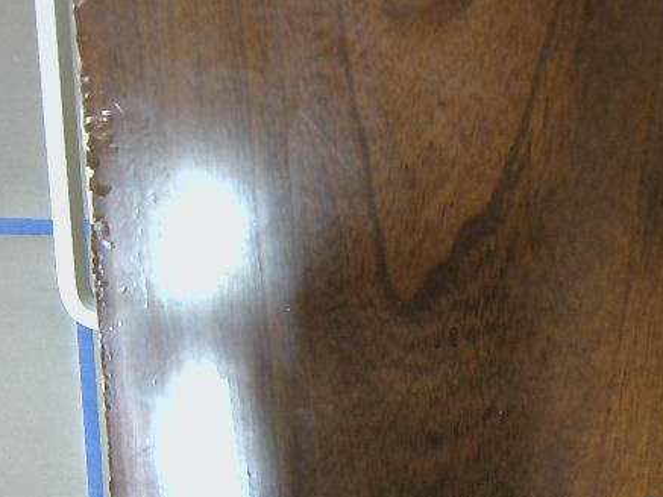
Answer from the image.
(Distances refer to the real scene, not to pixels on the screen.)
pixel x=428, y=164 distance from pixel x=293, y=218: 4 centimeters.
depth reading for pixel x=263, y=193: 22 centimeters.
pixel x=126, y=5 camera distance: 21 centimeters.
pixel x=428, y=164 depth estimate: 21 centimeters.
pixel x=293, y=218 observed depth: 22 centimeters.
